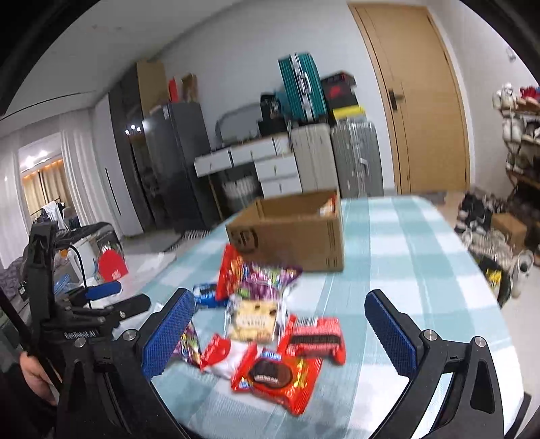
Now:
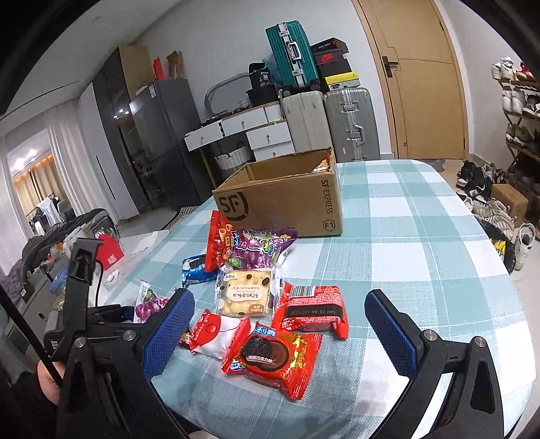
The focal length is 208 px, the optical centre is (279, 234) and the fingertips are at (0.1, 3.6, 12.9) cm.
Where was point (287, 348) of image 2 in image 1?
[291, 370]
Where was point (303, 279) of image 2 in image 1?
[307, 311]
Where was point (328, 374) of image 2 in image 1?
[327, 394]
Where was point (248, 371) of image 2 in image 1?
[255, 390]
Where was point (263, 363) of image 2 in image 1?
[269, 382]
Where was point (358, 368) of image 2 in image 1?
[354, 389]
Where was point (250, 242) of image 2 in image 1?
[259, 276]
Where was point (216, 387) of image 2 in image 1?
[223, 403]
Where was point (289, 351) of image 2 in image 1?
[293, 373]
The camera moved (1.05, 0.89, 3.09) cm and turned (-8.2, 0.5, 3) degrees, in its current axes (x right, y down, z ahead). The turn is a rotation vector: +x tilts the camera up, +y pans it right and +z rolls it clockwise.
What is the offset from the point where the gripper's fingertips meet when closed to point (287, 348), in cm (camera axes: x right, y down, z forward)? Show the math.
In image 1: (291, 370)
Lens distortion: too large to triangulate
Depth ≈ 17.1 cm
Right of the camera ≈ 0.7 cm
Down from the camera ≈ 10.6 cm
From the fingertips = (right, down, depth) - fingertips = (0.7, 10.6, 17.1) - (0.1, 3.6, 12.9) = (0.6, 7.0, 4.2) cm
Would the fingertips close on that exact spot? no
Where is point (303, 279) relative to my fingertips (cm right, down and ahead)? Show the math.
In image 1: (307, 311)
Lens distortion: small
Without the rotation = (307, 311) rotated by (8.2, -0.5, -3) degrees = (307, 277)
Shift in x = 307 - 303 = 4 px, too small to triangulate
Depth ≈ 28.1 cm
Right of the camera = (x - centre x) × depth / focal length = (303 - 279) × 28.1 / 208 = 3.2 cm
Down from the camera = (y - centre y) × depth / focal length = (279 - 234) × 28.1 / 208 = 6.1 cm
From the fingertips = (right, down, depth) - fingertips = (3.2, 6.1, 28.1) - (0.1, 3.6, 12.9) = (3.1, 2.5, 15.2) cm
Would the fingertips close on that exact spot? no
